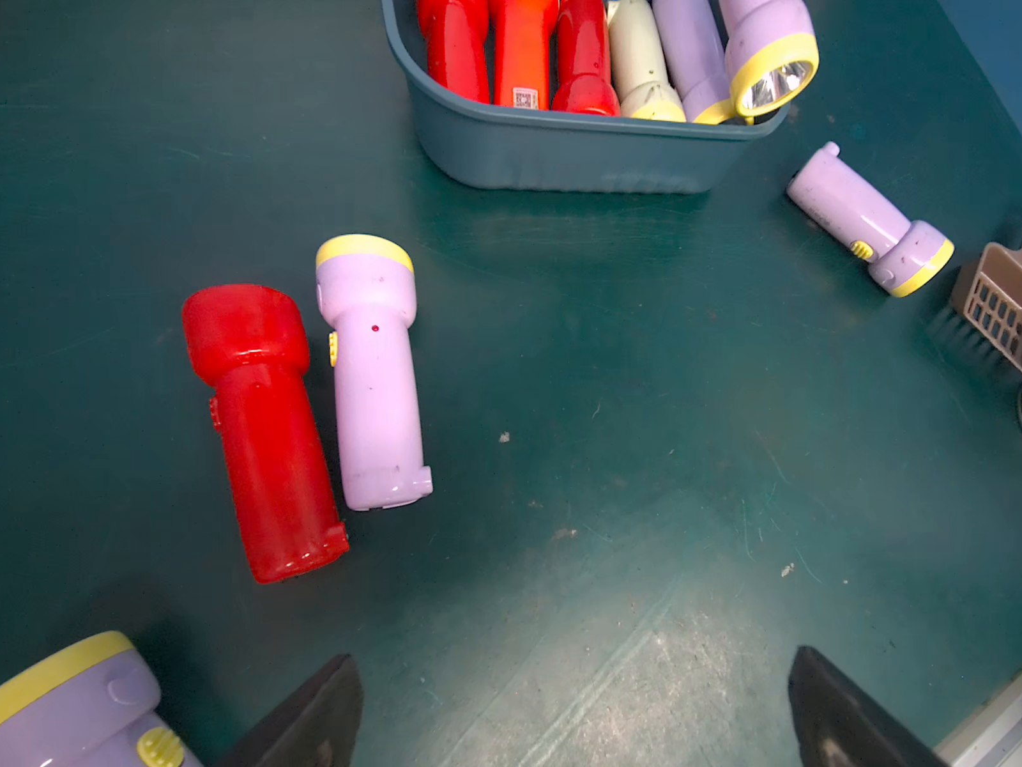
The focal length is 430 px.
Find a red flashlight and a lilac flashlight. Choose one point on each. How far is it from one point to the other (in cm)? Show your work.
Red flashlight: pixel (245, 333), depth ≈ 17.9 cm
Lilac flashlight: pixel (906, 248), depth ≈ 30.6 cm
Offset in the image plane ≈ 38.2 cm
Depth offset = 30.6 − 17.9 = 12.7 cm
Distance = √(offset in the image plane² + depth offset²) = √(38.2² + 12.7²) = 40.3 cm
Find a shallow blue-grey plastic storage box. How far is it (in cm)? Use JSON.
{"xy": [501, 147], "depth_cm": 22.7}
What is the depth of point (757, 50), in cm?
23.2
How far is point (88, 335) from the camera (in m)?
0.201
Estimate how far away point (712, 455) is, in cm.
26.4
